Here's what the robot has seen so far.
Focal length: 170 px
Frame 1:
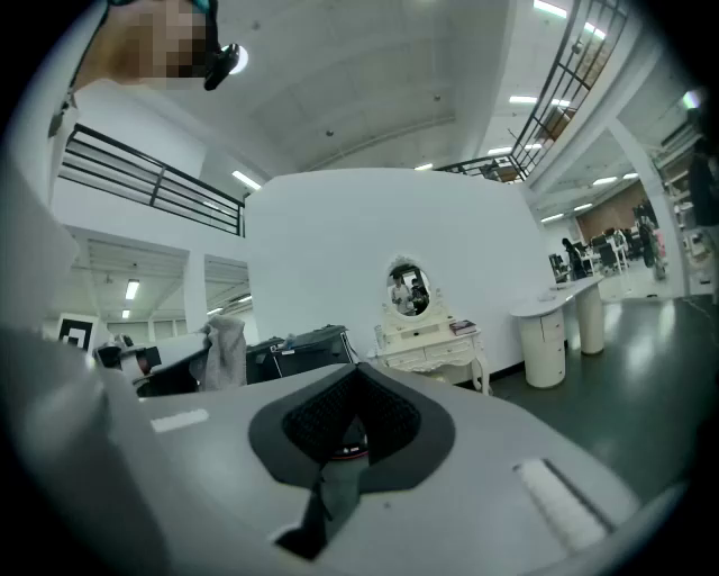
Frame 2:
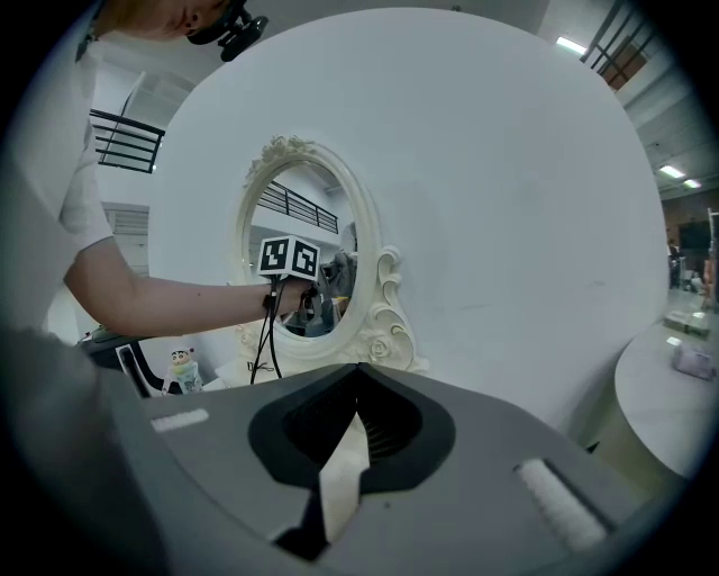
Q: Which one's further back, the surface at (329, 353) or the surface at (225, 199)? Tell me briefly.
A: That would be the surface at (225, 199).
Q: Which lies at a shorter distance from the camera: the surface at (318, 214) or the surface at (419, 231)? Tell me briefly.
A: The surface at (419, 231), I think.
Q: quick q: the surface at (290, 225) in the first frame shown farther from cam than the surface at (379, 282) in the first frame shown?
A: Yes
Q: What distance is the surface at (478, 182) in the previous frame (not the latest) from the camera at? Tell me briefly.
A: 1.61 meters.
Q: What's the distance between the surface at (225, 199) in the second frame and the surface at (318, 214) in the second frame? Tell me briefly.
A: Roughly 0.42 meters.
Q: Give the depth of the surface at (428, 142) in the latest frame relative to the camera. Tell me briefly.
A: Depth: 0.33 meters.
